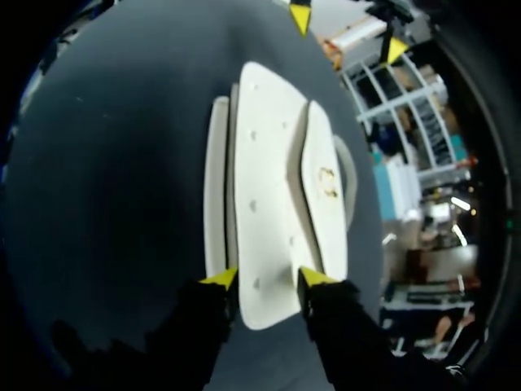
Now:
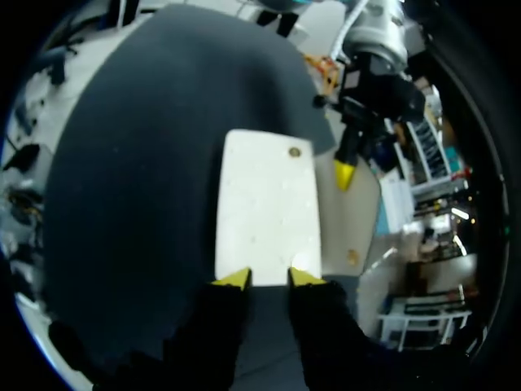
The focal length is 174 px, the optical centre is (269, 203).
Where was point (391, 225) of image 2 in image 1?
[398, 210]
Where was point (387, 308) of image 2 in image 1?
[390, 295]
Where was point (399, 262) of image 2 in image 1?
[399, 249]
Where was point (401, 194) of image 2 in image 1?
[408, 179]
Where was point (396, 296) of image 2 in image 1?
[397, 283]
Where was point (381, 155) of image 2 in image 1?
[384, 140]
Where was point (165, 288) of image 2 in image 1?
[138, 305]
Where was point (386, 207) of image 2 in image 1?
[392, 191]
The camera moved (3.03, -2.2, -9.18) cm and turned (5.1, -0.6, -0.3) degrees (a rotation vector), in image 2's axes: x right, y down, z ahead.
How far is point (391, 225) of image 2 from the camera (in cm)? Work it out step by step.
Same point in image 1: (398, 210)
Lens distortion: too large to triangulate
Estimated depth ~ 134.8 cm
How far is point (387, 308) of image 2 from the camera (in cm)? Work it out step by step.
Same point in image 1: (390, 295)
Lens distortion: too large to triangulate
Estimated depth ~ 235.9 cm
